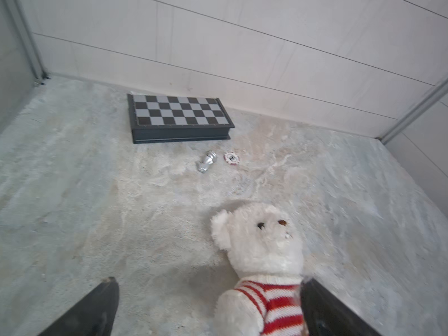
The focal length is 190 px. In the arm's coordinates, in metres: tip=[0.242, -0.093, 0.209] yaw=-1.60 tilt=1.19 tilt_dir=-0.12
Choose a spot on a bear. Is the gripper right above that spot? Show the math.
Bear: pixel (259, 247)
Going straight down, the gripper lands at: (172, 328)
Error right in the picture ≈ 0.106 m
Error up in the picture ≈ 0.080 m
Picture right, in the arm's axes = (cos(yaw), sin(yaw)) = (cos(-1.60), sin(-1.60)) = (-0.029, -1.000)
Picture up, in the arm's axes = (-sin(yaw), cos(yaw)) = (1.000, -0.029)
Move = error right × picture right + error up × picture up = 0.106 × (-0.029, -1.000) + 0.080 × (1.000, -0.029) = (0.077, -0.108) m
Goal = tip + move = (0.242, -0.093) + (0.077, -0.108) = (0.319, -0.201) m
Length of the move = √(0.077² + (-0.108)²) = 0.133 m
Lined up (within 0.02 m)? 0.133 ≥ 0.02, so no
